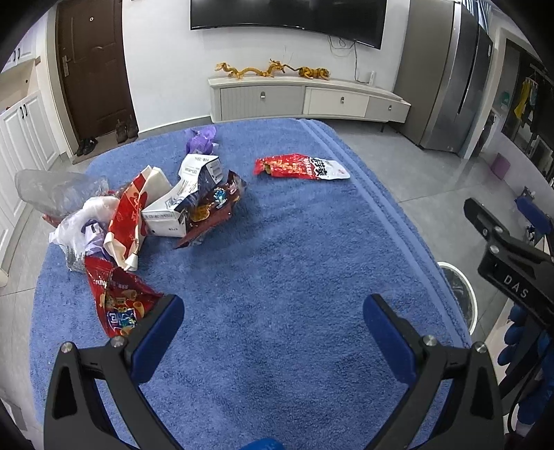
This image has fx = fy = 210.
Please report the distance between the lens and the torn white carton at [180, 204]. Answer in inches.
8.1 inches

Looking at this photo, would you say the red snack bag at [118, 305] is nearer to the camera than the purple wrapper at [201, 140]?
yep

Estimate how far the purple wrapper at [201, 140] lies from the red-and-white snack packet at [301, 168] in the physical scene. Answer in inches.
6.5 inches

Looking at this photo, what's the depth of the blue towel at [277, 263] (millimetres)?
217 millimetres

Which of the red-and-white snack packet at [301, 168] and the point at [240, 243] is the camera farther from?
the red-and-white snack packet at [301, 168]

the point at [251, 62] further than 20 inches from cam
yep

